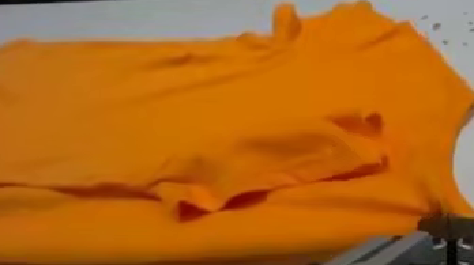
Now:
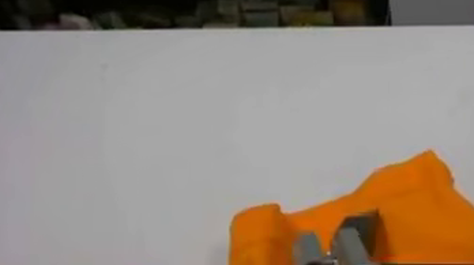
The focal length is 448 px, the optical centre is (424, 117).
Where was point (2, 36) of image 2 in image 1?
[68, 4]
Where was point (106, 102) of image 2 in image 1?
[150, 27]
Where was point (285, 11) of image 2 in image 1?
hidden
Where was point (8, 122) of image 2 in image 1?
[91, 39]
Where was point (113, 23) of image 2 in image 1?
hidden
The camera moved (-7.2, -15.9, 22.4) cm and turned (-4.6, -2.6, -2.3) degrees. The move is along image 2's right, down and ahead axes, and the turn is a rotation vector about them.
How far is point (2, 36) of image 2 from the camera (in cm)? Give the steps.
Match in image 1: (68, 4)
Lens distortion: small
With the camera's turn undone = (68, 4) rotated by (4.6, 2.6, 2.3) degrees = (97, -44)
Disparity in x = 97 - 2 = 95 px
Pixels from centre = 97 - 424 = -327 px
Depth = (focal length * move right - pixels from centre * move ahead) / disparity = (448 * (-7.2) - (-327) * 22.4) / 95 = (-3225.6 - (-7324.8)) / 95 = 4099.2 / 95 = 43.1 cm
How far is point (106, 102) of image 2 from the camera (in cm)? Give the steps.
Match in image 1: (150, 27)
Lens distortion: small
With the camera's turn undone = (150, 27) rotated by (4.6, 2.6, 2.3) degrees = (176, -19)
Disparity in y = -19 - 102 = -121 px
Pixels from centre = -19 - 117 = -136 px
Depth = (focal length * move down - pixels from centre * move ahead) / disparity = (448 * (-15.9) - (-136) * 22.4) / (-121) = (-7123.2 - (-3046.4)) / (-121) = -4076.8 / (-121) = 33.7 cm
